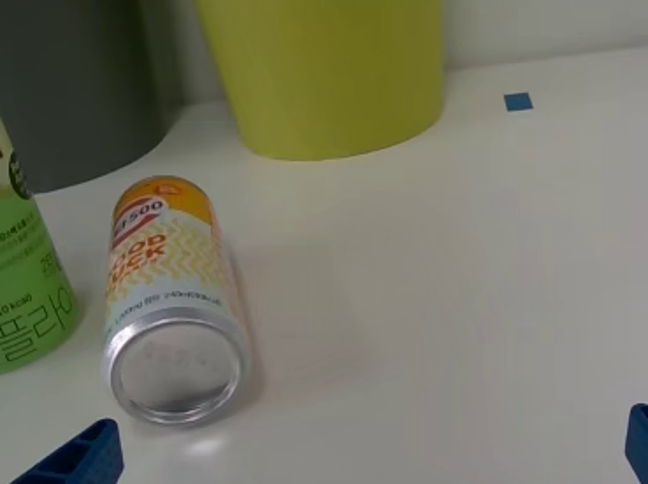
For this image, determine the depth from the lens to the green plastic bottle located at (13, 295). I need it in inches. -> 11.6
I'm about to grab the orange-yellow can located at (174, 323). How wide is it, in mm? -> 48
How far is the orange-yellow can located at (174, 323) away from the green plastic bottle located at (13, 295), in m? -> 0.103
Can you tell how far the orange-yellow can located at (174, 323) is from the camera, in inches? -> 9.3
